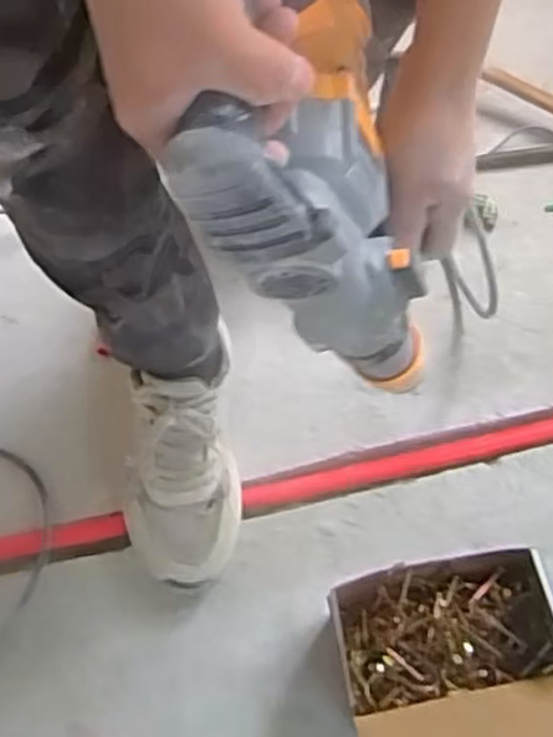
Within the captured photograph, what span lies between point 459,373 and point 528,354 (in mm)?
86

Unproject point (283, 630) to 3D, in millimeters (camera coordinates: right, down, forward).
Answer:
(7, 233, 798)

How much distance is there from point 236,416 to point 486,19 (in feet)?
1.755

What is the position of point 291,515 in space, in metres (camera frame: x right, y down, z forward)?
(0.015, 0.140, 0.843)

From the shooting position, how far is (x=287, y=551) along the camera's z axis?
0.825m

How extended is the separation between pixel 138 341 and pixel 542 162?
2.124ft

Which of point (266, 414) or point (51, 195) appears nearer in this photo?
point (51, 195)

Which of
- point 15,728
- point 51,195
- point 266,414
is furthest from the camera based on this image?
point 266,414

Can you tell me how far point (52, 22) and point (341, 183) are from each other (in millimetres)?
200

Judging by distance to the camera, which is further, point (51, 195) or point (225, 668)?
point (225, 668)

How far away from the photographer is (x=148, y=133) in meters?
0.329

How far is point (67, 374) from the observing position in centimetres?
94.1

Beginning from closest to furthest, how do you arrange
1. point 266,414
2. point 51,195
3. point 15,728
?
point 51,195 → point 15,728 → point 266,414

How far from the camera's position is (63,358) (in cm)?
94.9

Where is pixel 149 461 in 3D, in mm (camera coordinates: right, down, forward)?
(-120, 83, 794)

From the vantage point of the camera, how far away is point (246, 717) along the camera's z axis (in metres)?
0.768

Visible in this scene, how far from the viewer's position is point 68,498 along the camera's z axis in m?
0.881

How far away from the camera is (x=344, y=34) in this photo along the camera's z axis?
1.519 ft

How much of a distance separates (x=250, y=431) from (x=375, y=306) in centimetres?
42.7

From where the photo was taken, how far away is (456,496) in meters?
0.830

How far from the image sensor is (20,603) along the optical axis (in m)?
0.805

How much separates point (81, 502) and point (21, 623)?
0.429 feet
